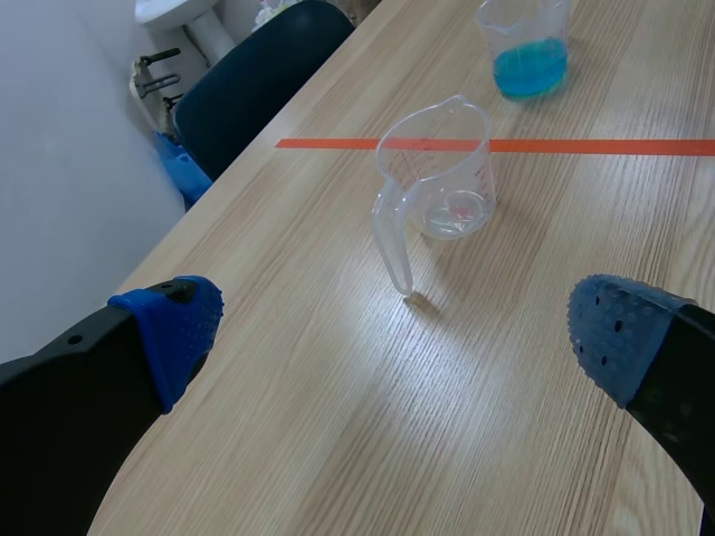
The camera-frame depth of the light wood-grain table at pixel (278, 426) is 0.34 metres.
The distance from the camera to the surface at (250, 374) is 0.39 metres.
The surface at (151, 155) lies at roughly 1.99 metres from the camera.
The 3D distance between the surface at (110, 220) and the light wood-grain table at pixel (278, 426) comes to 1.19 metres.
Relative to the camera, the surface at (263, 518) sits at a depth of 0.30 metres.
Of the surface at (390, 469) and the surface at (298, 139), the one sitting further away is the surface at (298, 139).
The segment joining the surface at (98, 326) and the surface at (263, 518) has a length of 0.27 metres.
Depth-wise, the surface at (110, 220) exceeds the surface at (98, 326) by 1.20 metres.
